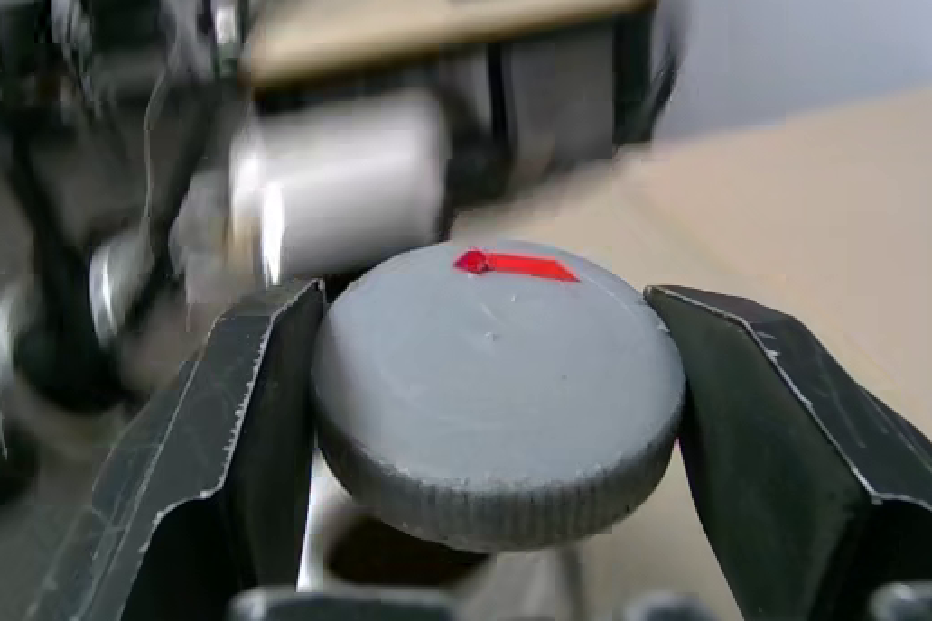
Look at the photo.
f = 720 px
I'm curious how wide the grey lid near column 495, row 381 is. 44mm.
